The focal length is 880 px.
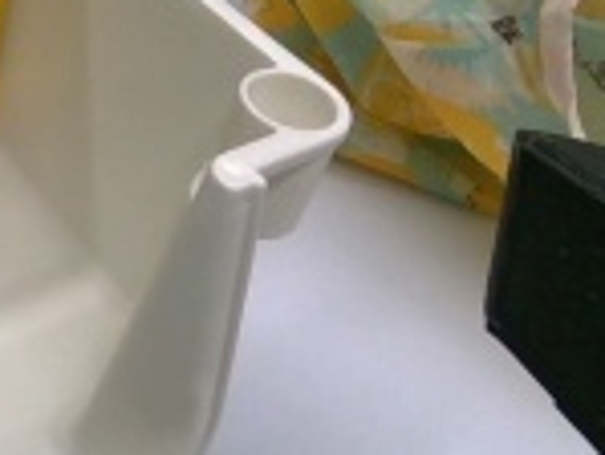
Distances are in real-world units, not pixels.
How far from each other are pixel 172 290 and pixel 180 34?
0.054 meters

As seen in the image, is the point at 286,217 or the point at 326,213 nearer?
the point at 286,217

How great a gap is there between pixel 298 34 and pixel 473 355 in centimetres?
10.5

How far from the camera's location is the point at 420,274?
0.838 feet

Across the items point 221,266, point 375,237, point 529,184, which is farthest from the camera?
point 375,237

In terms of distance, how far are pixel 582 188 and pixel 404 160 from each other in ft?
0.592

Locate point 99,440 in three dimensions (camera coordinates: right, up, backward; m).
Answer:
(-0.040, -0.042, -0.172)

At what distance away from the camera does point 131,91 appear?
0.183 metres

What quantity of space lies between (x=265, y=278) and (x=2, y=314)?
0.071m

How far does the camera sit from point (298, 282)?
0.237m

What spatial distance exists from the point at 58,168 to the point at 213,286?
3.36 inches

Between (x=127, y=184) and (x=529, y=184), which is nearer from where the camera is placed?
(x=529, y=184)

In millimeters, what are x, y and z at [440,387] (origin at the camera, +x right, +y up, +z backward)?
(32, -39, -229)

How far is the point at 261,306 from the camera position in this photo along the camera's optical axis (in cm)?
22.6

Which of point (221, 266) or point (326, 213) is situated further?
point (326, 213)

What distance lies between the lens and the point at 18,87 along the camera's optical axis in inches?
8.28

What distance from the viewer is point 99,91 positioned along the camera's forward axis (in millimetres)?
190

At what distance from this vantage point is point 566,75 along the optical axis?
0.686 feet

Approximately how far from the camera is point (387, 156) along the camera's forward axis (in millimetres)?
272

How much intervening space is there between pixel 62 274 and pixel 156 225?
0.035m

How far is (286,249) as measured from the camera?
0.244m

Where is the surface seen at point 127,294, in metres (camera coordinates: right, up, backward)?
(-0.041, -0.016, -0.203)

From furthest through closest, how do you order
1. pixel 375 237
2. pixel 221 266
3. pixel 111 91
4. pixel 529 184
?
1. pixel 375 237
2. pixel 111 91
3. pixel 221 266
4. pixel 529 184
